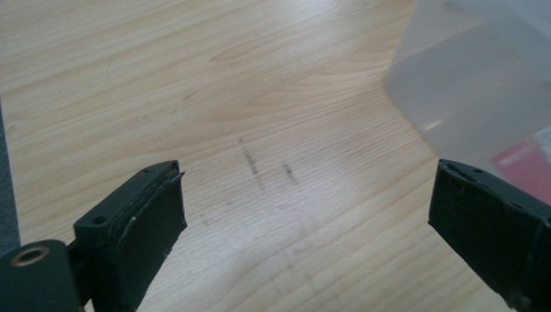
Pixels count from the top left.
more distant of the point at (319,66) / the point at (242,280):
the point at (319,66)
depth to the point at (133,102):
0.216 m
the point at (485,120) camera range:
0.205 m
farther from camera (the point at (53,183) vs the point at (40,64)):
the point at (40,64)
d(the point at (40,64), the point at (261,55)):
0.183 m
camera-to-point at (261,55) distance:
0.236 m
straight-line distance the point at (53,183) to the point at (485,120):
0.307 m
